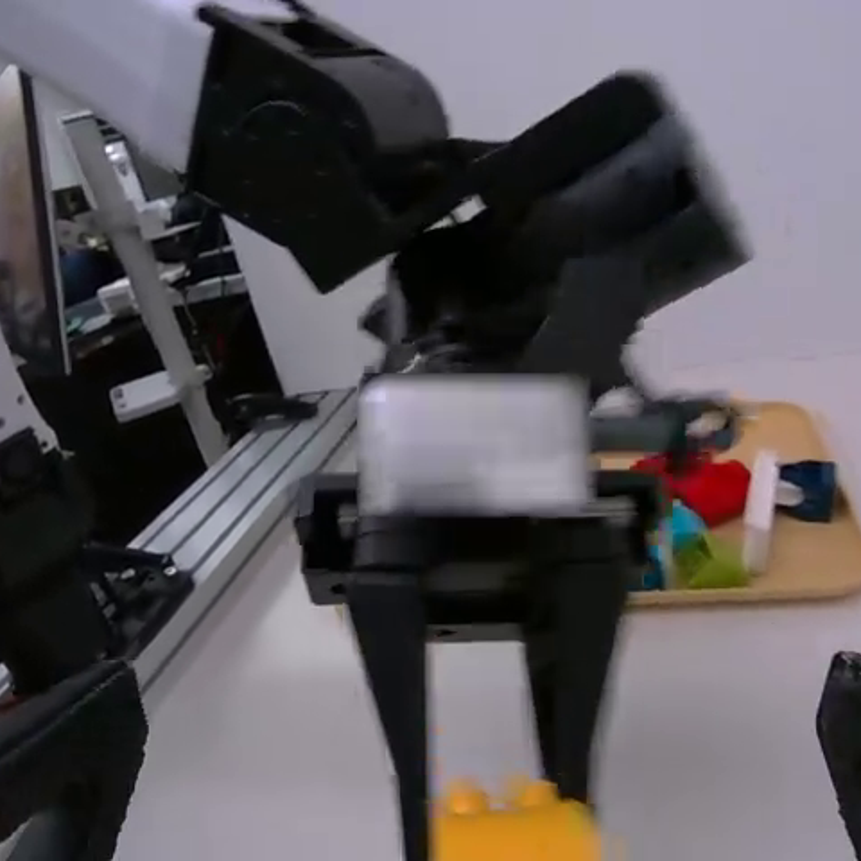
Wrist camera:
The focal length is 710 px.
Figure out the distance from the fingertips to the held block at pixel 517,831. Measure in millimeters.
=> 60 mm
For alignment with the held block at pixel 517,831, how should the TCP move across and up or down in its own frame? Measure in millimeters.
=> right 8 mm, down 57 mm
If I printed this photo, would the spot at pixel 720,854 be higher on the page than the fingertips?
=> no
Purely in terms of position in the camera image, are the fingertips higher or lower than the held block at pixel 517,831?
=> higher
